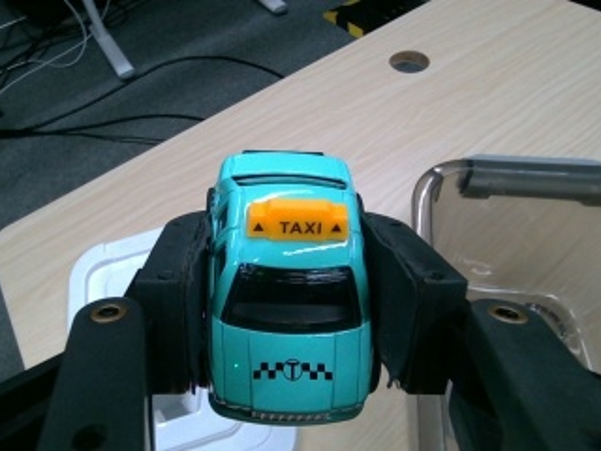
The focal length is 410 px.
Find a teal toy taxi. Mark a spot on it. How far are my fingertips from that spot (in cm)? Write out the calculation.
Where the fingertips would meet: pixel (286, 248), depth ≈ 11.2 cm
Teal toy taxi: pixel (290, 324), depth ≈ 8.6 cm
Ahead = object depth − fingertip depth = 8.6 − 11.2 = -2.6 cm
Right of the fingertips ≈ -0.2 cm
Down from the fingertips ≈ 1.4 cm
Distance = √(ahead² + right² + down²) = √((-2.6)² + (-0.2)² + 1.4²) = 3.0 cm
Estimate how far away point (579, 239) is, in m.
0.28
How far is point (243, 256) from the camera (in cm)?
8.9
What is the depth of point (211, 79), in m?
1.59
